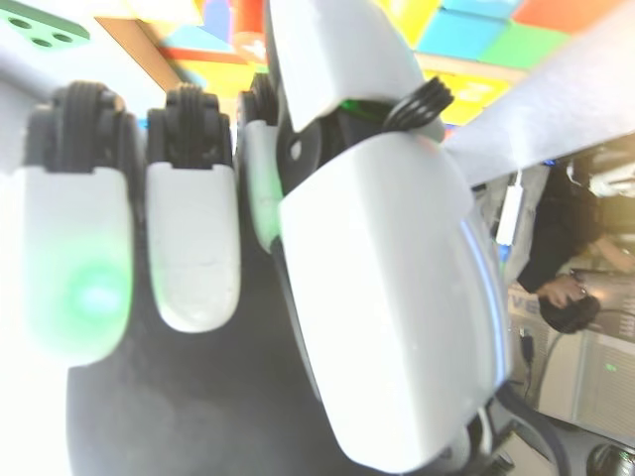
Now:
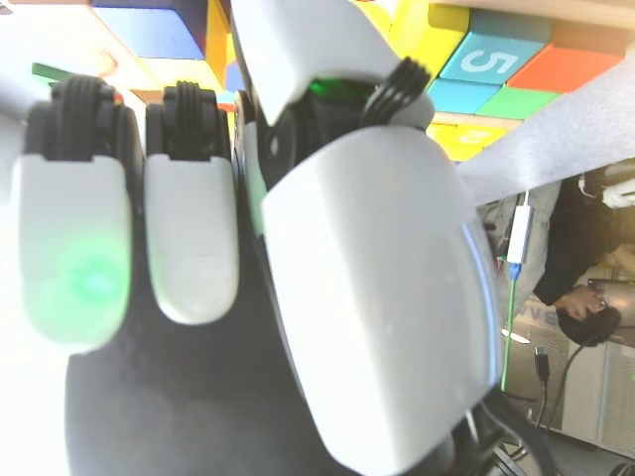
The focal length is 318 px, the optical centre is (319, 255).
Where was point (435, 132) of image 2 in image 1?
hidden
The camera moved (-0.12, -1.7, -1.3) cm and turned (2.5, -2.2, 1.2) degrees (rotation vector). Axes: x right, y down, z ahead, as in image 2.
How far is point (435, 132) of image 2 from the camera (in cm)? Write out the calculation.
In image 1: hidden, so can't triangulate
Depth by eye ≈ 19.9 cm
